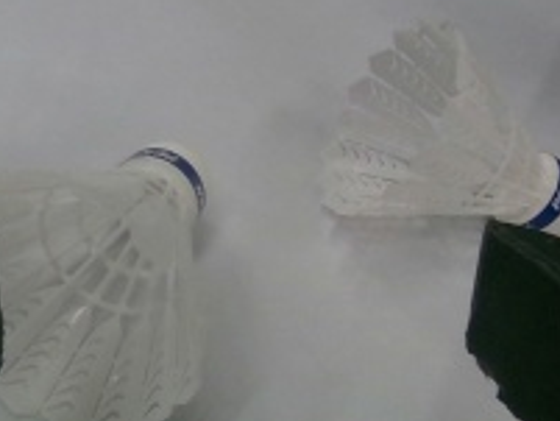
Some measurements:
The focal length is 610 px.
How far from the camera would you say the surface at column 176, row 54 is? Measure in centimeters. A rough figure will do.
23 centimeters.
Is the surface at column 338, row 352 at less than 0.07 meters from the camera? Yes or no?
No.
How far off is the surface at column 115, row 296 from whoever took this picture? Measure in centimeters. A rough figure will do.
15 centimeters.
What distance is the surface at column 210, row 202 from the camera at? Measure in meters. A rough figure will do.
0.18 meters.
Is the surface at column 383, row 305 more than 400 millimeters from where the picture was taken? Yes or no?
No.
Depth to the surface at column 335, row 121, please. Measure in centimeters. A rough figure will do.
23 centimeters.
